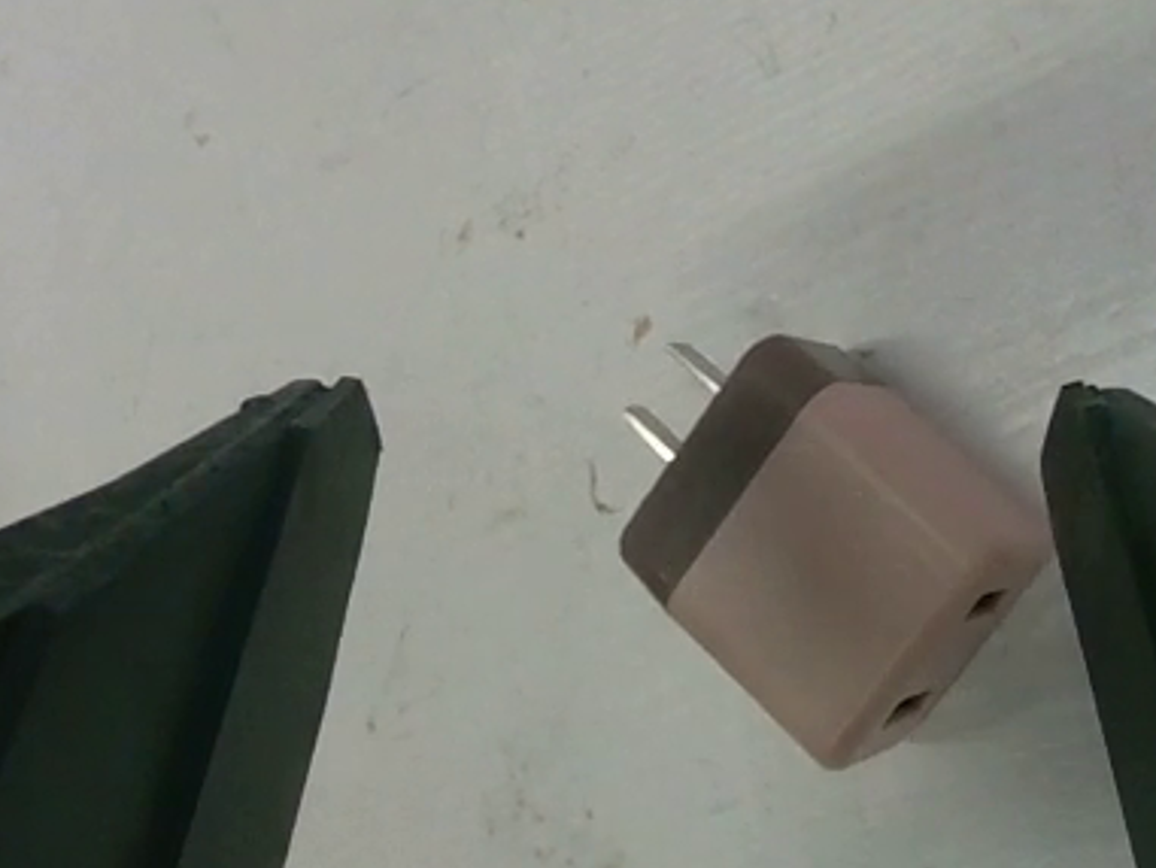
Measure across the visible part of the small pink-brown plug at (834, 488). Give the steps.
True size ≈ 4.3 cm
Endpoints: (703, 645), (906, 403)
Apparent size = √((906 − 703)² + (645 − 403)²) = 316 px
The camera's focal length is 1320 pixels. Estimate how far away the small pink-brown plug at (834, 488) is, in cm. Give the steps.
Depth = focal length × true size / apparent size = 1320 × 4.3 / 316 = 18.0 cm
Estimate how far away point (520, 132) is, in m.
0.25
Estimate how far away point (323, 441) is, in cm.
13.2
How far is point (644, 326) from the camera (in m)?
0.22
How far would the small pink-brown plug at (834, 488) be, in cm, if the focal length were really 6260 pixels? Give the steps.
Depth = focal length × true size / apparent size = 6260 × 4.3 / 316 = 85.2 cm
